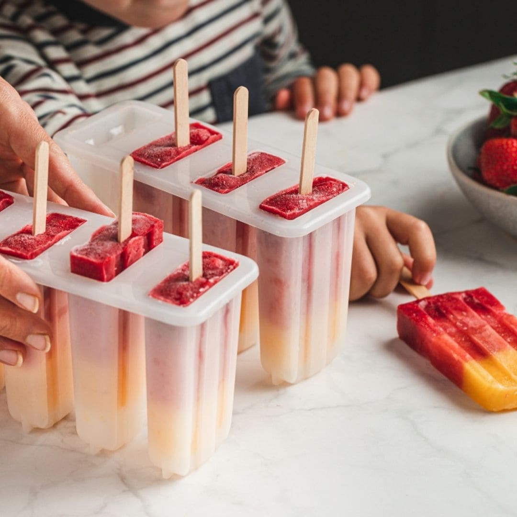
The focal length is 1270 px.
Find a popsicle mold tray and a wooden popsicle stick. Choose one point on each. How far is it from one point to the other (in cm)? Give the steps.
Popsicle mold tray: at (244, 230), depth ~ 87.0 cm
Wooden popsicle stick: at (40, 188), depth ~ 80.0 cm
Difference across the image ~ 12.9 cm
Depth difference = 87.0 - 80.0 = 7.0 cm
Total distance = sqrt(difference across the image**2 + depth difference**2) = sqrt(12.9**2 + 7.0**2) = 14.7 cm
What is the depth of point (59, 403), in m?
0.85
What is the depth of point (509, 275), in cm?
100.6
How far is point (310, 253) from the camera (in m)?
0.85
